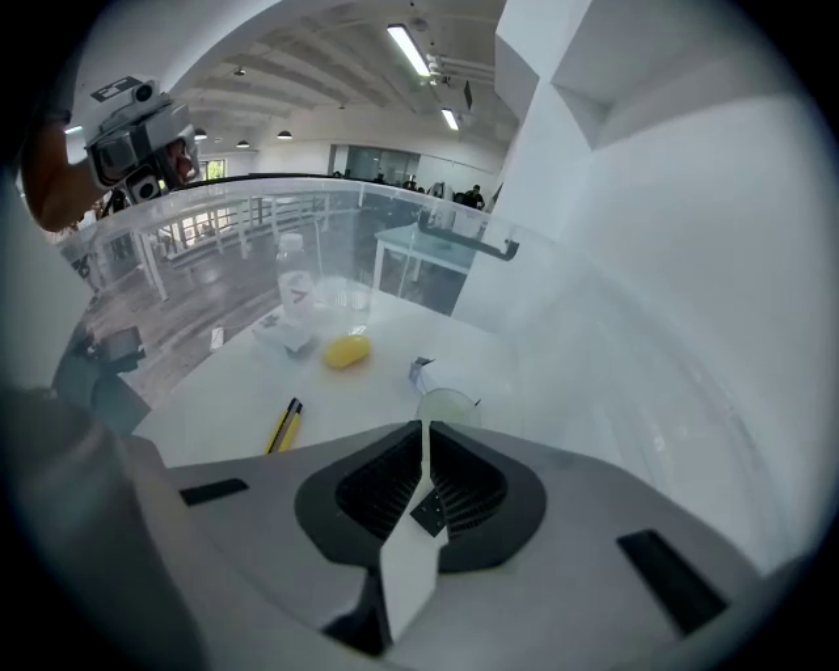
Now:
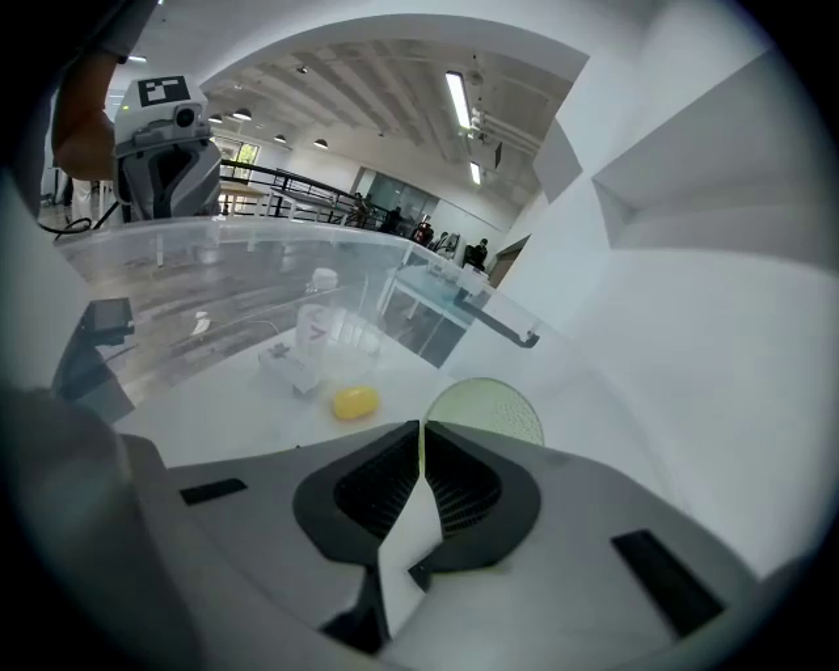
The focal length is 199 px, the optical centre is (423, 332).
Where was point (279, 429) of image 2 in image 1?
[278, 388]
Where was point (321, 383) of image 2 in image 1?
[312, 340]
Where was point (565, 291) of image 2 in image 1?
[553, 204]
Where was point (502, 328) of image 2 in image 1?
[480, 245]
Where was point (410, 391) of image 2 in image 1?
[406, 335]
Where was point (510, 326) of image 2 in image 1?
[488, 242]
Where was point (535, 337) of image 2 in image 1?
[514, 244]
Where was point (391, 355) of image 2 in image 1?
[383, 307]
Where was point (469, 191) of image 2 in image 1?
[450, 141]
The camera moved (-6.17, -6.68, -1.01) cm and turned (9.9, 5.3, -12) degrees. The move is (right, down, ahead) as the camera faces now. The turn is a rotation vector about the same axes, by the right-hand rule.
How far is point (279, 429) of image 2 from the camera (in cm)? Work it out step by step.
Same point in image 1: (278, 388)
Lens distortion: too large to triangulate
Estimated depth ≈ 25.2 cm
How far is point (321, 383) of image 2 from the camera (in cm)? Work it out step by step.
Same point in image 1: (312, 340)
Lens distortion: too large to triangulate
Estimated depth ≈ 36.0 cm
